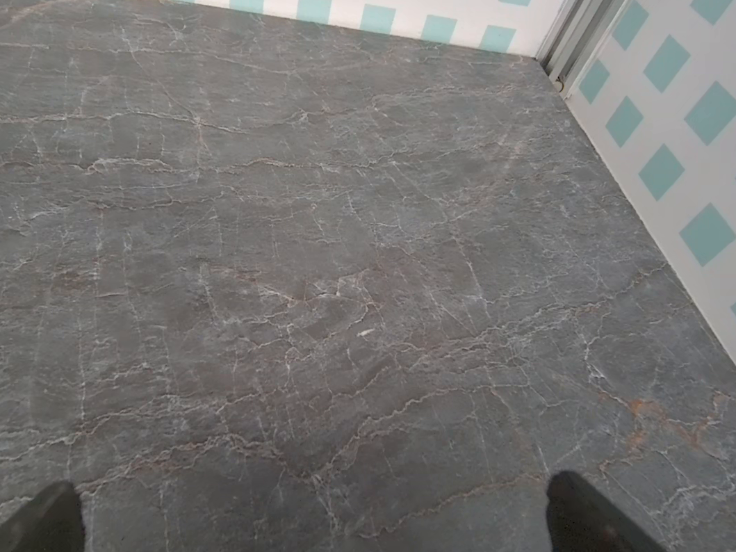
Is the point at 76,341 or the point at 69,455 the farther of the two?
the point at 76,341

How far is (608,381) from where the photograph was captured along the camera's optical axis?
241 millimetres

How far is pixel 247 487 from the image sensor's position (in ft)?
0.540

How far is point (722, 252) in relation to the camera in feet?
1.162

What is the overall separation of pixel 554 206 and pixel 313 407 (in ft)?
0.684

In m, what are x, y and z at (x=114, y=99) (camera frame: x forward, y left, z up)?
(0.264, 0.156, 0.101)

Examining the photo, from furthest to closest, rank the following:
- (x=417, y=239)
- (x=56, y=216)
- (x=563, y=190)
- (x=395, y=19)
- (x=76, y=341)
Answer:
(x=395, y=19) > (x=563, y=190) > (x=417, y=239) > (x=56, y=216) > (x=76, y=341)

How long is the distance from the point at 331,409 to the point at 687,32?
1.273ft

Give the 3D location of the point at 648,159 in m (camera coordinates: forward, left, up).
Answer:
(0.411, -0.225, 0.090)

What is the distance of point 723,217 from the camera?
0.353 metres

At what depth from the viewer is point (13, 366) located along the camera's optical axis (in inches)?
6.39

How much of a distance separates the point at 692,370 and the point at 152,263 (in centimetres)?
27.2

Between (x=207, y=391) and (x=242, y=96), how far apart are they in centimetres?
19.6

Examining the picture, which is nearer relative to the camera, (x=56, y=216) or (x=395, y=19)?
(x=56, y=216)

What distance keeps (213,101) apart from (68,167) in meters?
0.101

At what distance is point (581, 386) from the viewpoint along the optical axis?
0.235m

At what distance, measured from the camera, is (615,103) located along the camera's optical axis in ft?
1.457

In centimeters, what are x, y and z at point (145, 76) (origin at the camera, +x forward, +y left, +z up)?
(28.5, 14.7, 12.2)

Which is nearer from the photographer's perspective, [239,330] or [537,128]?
[239,330]

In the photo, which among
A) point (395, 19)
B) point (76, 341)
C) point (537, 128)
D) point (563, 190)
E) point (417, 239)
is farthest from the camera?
point (395, 19)

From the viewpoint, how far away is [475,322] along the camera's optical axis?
0.786 feet

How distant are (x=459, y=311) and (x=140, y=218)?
164mm

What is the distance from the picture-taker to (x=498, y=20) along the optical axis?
462mm
